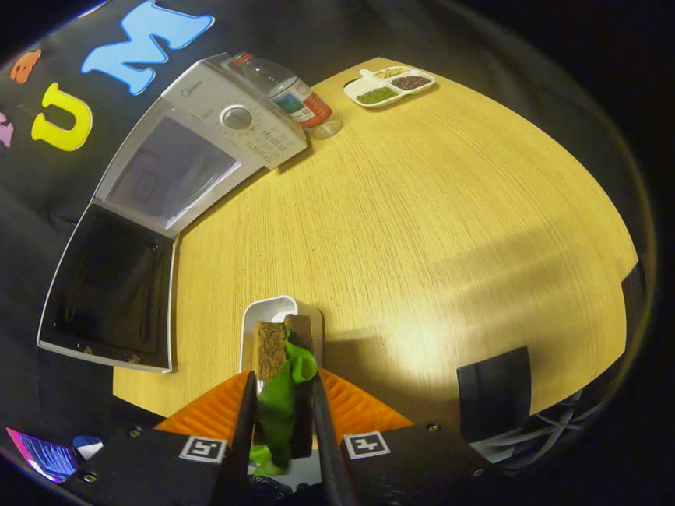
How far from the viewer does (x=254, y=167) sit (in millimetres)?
403

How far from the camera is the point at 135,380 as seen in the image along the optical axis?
40.3 centimetres

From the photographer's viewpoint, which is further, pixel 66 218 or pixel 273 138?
pixel 66 218

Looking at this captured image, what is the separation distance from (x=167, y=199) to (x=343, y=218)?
0.39m

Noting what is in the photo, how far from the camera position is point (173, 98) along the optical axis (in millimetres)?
223

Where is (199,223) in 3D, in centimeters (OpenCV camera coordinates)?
(-28.0, -7.7, 47.0)

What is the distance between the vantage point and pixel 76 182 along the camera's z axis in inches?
21.73

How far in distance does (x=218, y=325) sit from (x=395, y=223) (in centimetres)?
28.9

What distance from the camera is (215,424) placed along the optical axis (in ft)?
0.23

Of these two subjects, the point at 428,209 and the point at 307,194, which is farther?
the point at 307,194

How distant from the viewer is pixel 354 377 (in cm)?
21.7

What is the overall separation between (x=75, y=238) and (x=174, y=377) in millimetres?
345

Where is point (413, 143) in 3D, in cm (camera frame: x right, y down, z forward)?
(10.5, -16.0, 29.2)

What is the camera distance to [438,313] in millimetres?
209

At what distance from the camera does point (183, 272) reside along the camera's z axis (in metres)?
0.43

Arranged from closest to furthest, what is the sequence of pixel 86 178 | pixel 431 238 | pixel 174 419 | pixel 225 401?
1. pixel 174 419
2. pixel 225 401
3. pixel 431 238
4. pixel 86 178

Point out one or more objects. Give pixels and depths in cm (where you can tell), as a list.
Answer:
- small white dish (274, 310): 25.0 cm
- red label (298, 100): 30.8 cm
- black block (495, 391)
- white microwave (212, 138): 33.4 cm
- wooden table (414, 217): 25.6 cm

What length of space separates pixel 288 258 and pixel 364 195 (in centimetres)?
13.0
